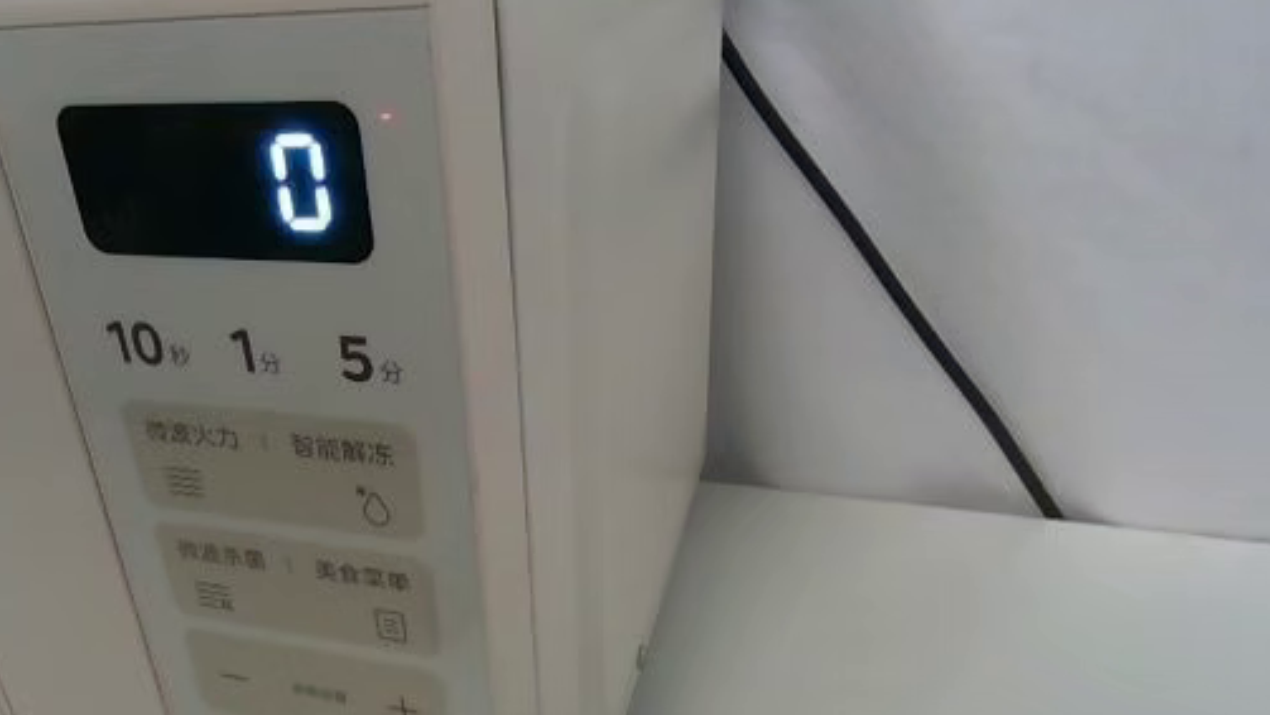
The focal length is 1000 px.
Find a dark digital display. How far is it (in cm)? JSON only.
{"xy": [175, 180], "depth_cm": 15.5}
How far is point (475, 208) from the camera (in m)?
0.147
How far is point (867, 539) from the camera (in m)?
0.443
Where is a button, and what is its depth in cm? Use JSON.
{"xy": [271, 680], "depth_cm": 20.7}
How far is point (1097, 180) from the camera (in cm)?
36.9
